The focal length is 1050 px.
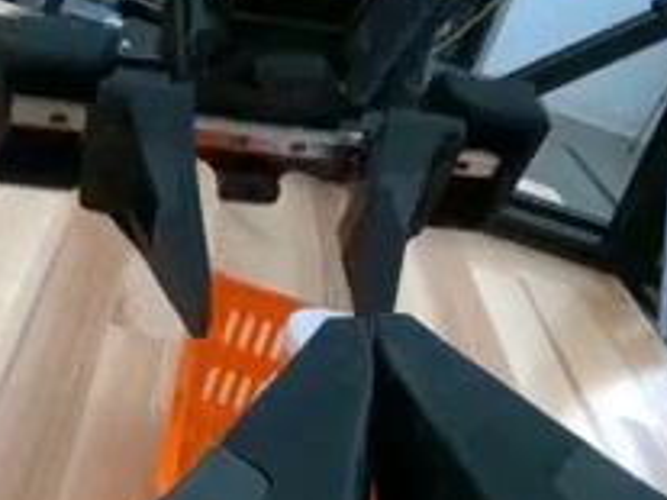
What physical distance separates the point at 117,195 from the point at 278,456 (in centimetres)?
26.1

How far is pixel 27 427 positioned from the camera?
0.397 meters

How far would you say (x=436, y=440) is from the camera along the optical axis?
0.078m

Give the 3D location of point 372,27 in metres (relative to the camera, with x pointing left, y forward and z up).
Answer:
(-0.012, 0.336, 0.072)

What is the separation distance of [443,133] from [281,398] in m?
0.260

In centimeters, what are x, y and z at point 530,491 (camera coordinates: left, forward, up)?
(-1.2, 6.9, -1.5)

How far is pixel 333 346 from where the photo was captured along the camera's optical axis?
9.6cm

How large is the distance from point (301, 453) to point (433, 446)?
0.034 ft

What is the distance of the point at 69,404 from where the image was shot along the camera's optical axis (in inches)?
16.53

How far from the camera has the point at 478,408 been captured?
82 mm

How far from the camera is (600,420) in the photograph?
0.588m

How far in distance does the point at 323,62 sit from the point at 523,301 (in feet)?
1.315

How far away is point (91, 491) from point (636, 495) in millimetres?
337

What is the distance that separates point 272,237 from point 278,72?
1.054 feet

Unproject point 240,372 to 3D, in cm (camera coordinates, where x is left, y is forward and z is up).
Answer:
(3.9, 43.2, -5.0)

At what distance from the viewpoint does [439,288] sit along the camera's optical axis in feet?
2.225

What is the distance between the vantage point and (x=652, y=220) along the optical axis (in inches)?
31.49

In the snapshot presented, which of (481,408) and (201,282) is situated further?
(201,282)

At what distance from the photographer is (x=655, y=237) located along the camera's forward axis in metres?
0.802
